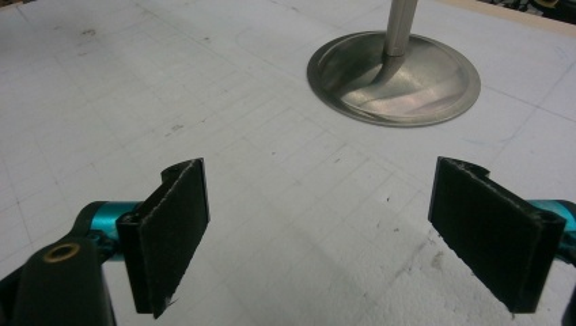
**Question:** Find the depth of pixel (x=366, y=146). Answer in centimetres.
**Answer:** I'd estimate 20.7 centimetres.

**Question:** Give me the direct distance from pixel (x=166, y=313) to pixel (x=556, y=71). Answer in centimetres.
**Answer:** About 34.3 centimetres.

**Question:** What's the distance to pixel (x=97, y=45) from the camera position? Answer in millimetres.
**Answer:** It's about 332 millimetres away.

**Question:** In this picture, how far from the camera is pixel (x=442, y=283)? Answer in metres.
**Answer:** Roughly 0.144 metres.

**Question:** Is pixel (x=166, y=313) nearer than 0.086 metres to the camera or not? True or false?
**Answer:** False

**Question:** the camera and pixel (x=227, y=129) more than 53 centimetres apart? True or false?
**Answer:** False

